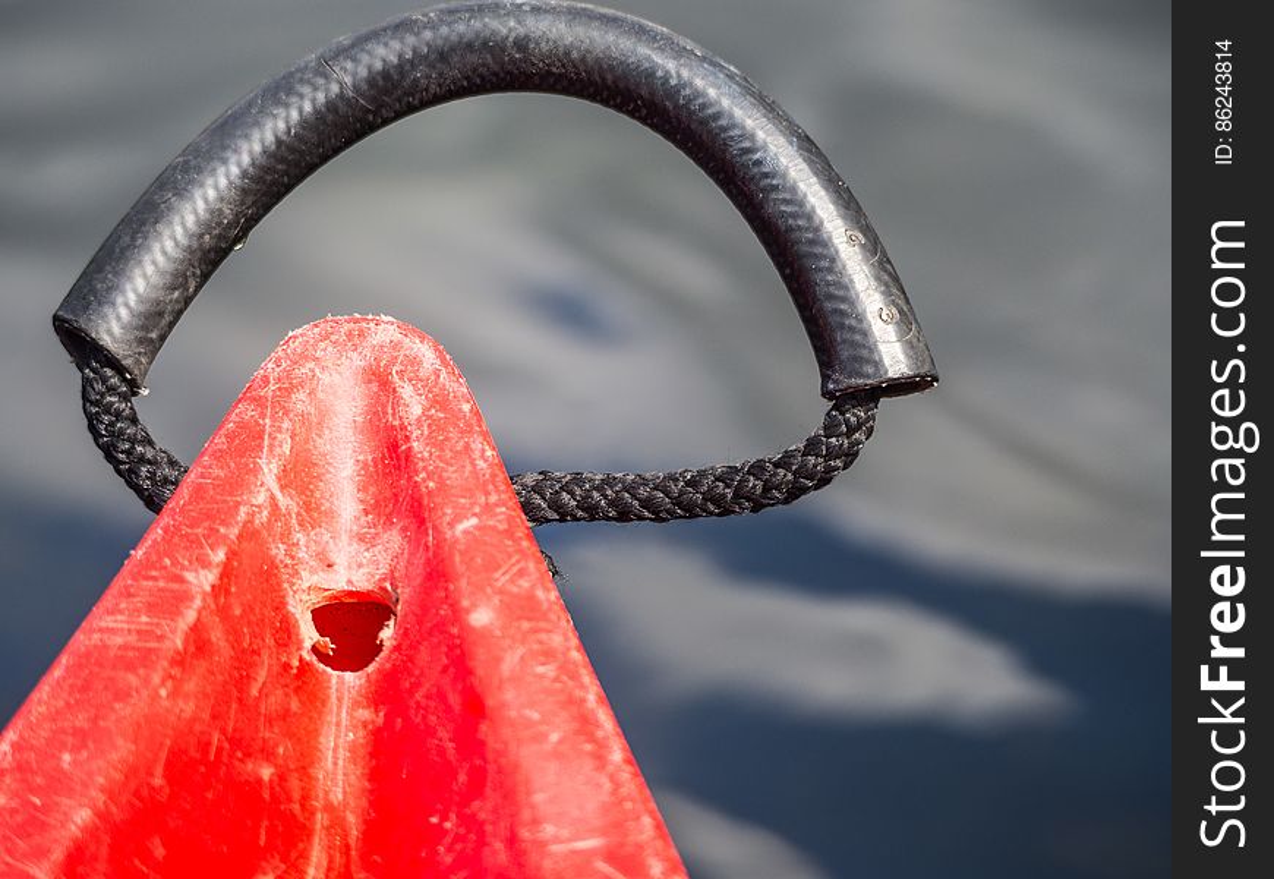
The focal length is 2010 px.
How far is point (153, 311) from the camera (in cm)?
30.5
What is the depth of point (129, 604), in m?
0.266
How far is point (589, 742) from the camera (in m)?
0.254
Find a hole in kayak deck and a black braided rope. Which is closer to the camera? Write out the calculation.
Hole in kayak deck: at (350, 633), depth ~ 28.6 cm
Black braided rope: at (538, 487), depth ~ 32.1 cm
Depths: 28.6 < 32.1
Closer: hole in kayak deck
